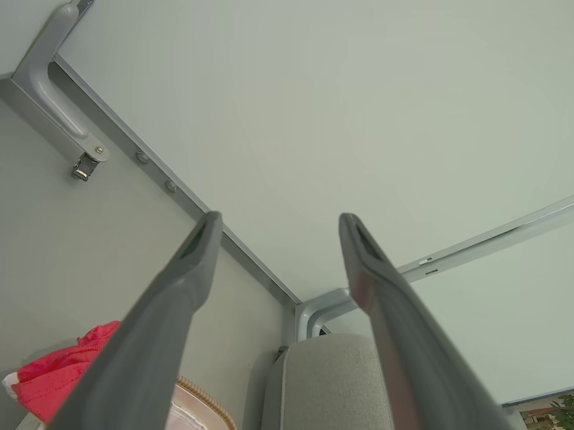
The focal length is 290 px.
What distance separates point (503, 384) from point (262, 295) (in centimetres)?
103.8

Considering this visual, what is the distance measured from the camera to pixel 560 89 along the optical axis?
53.3cm

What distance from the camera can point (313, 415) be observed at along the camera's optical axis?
549 mm

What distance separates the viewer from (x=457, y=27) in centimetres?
48.0

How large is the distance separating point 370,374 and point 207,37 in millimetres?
697

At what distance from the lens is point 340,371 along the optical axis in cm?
58.8

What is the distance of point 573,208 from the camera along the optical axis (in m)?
0.699

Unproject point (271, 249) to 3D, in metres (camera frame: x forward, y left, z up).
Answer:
(0.808, 0.040, -0.094)

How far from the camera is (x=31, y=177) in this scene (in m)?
0.472

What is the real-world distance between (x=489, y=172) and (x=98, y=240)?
2.690 feet

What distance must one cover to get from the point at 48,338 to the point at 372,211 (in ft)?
2.195

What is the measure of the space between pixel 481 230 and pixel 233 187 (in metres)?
0.626

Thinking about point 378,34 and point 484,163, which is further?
point 484,163

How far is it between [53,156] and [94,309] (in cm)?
29.8

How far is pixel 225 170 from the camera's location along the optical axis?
669 millimetres

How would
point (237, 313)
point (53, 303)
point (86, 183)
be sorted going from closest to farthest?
point (53, 303)
point (86, 183)
point (237, 313)

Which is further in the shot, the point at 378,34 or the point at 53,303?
the point at 378,34

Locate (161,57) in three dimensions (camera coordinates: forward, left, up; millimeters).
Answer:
(527, 236, 299)

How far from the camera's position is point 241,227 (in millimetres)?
768

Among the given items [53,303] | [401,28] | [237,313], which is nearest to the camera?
[53,303]

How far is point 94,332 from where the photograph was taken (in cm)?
31.8

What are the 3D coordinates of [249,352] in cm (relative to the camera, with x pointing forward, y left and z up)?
(74.0, 9.3, -34.5)
